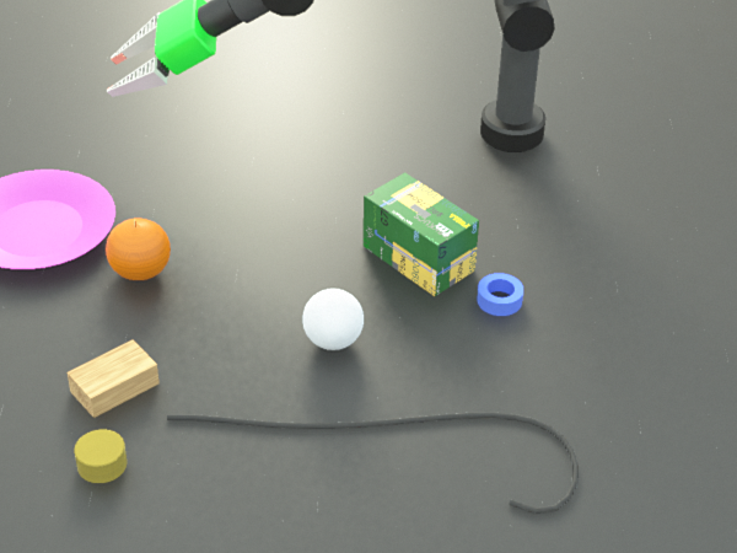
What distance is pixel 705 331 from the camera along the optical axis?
1.573 metres

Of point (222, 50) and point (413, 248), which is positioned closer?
point (413, 248)

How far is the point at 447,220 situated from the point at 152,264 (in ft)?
1.110

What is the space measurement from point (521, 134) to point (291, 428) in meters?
0.560

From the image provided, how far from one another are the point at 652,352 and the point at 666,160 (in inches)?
14.39

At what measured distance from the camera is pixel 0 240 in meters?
1.666

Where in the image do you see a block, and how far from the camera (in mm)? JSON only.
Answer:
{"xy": [113, 377], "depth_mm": 1465}

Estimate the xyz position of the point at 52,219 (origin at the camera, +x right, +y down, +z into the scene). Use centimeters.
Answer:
(-38.1, -6.9, 169.6)

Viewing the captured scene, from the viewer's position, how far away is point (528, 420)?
146.0 centimetres

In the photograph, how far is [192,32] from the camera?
1.646m

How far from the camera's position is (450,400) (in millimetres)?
1488

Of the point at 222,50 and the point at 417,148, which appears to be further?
the point at 222,50

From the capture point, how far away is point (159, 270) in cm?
160.4

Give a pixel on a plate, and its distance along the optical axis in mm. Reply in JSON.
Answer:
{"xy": [35, 219], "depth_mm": 1696}

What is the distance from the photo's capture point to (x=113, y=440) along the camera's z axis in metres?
1.403

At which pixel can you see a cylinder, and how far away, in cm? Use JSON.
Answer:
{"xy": [101, 456], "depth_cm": 138.8}

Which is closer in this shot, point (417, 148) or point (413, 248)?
point (413, 248)

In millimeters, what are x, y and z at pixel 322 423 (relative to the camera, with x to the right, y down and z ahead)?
(-48, 153, 1452)

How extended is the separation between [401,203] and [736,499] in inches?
19.92

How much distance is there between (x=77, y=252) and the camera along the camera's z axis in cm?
163.0
